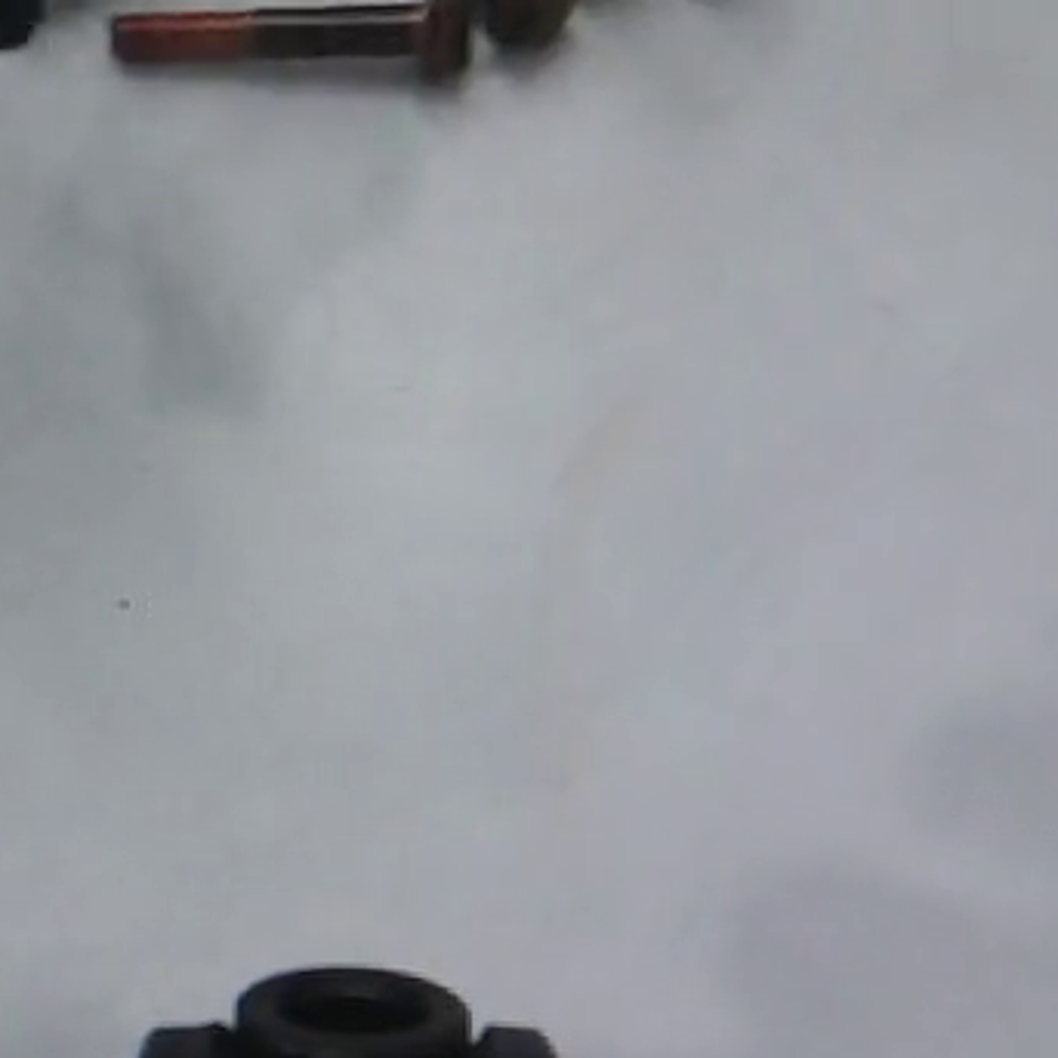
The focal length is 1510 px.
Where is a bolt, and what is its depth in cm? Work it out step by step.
Location: (195, 44)
Endpoints: (112, 41), (470, 41)
Size in pixels = 470 - 112 = 358 px
True size ~ 7.3 cm
Depth = focal length * true size / size in pixels = 1510 * 7.3 / 358 = 30.8 cm
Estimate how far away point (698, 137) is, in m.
0.316
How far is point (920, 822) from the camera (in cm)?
30.5
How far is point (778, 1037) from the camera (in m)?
0.300
